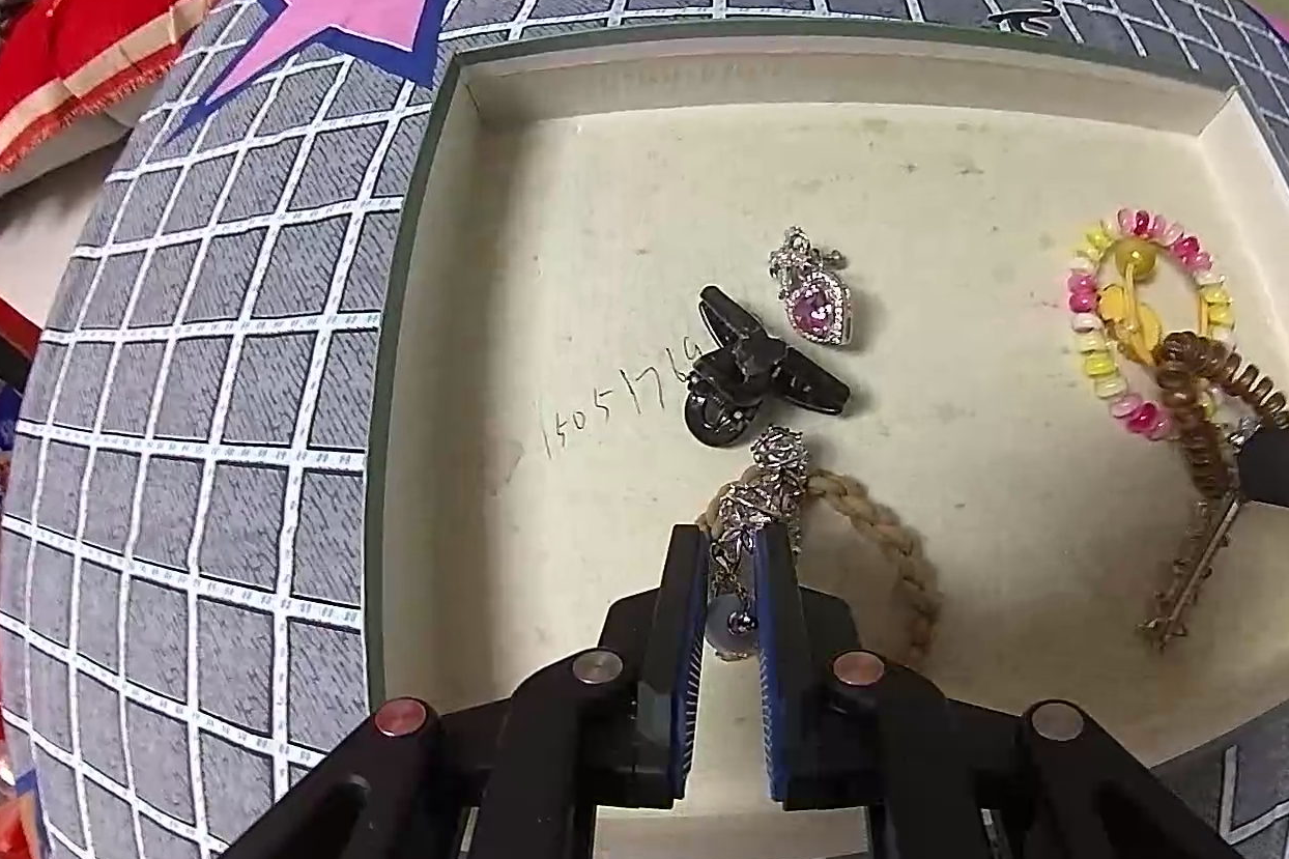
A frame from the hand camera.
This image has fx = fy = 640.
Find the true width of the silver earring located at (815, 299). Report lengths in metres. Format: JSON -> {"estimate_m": 0.017}
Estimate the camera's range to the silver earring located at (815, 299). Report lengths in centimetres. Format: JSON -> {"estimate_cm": 15.7}
